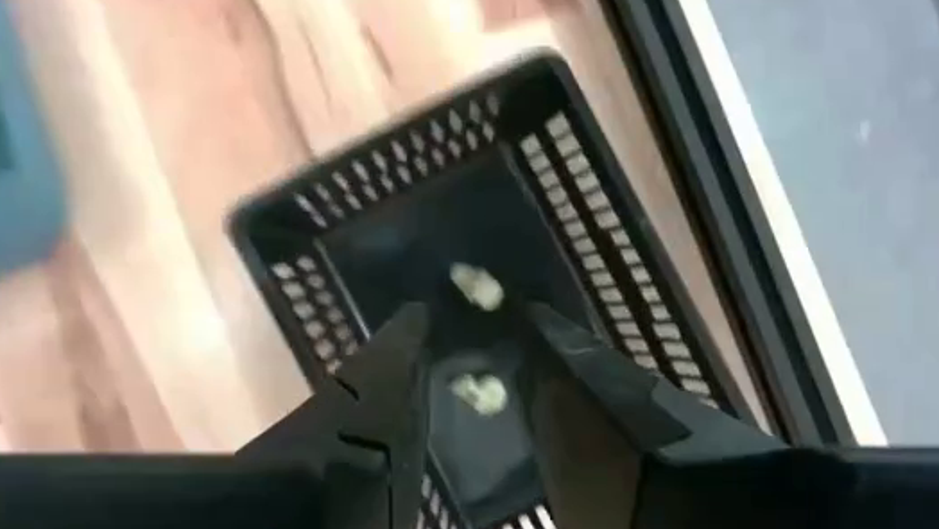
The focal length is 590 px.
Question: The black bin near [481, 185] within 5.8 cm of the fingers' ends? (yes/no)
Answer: no

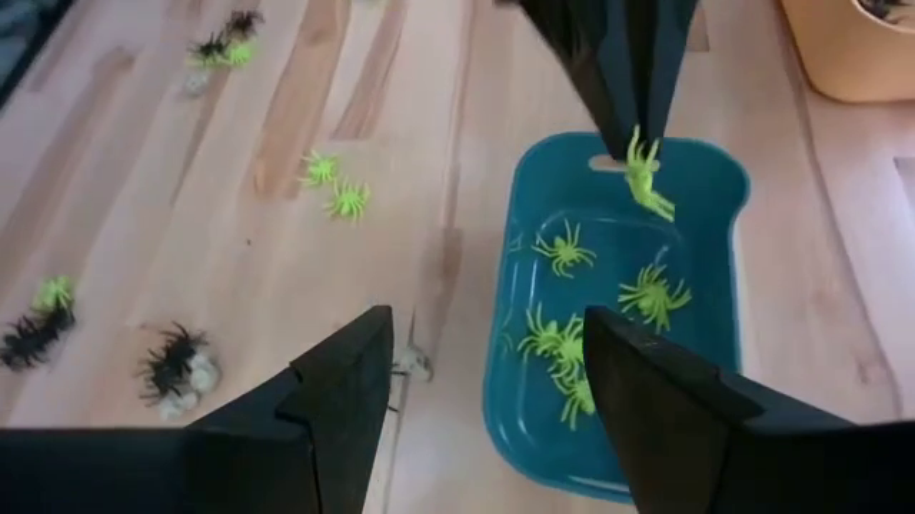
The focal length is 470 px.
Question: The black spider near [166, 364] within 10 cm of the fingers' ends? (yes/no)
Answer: no

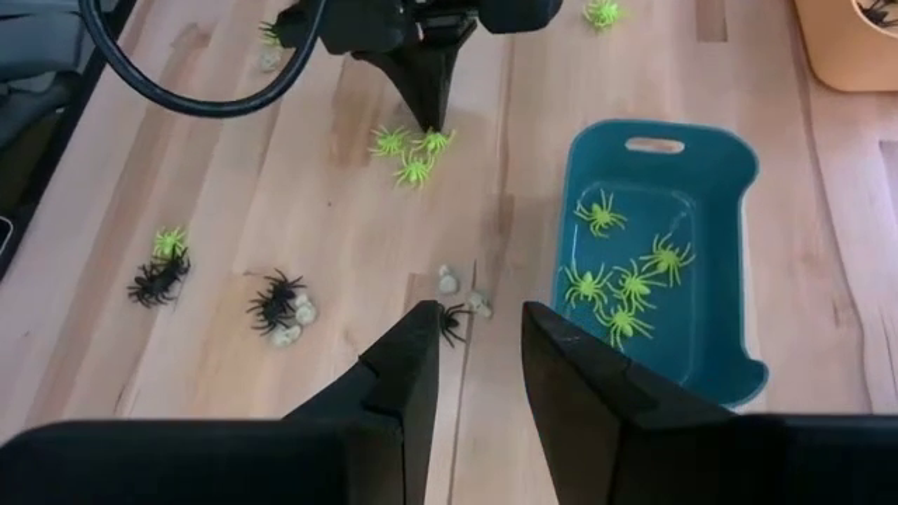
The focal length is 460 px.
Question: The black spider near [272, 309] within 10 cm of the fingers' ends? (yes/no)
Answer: no

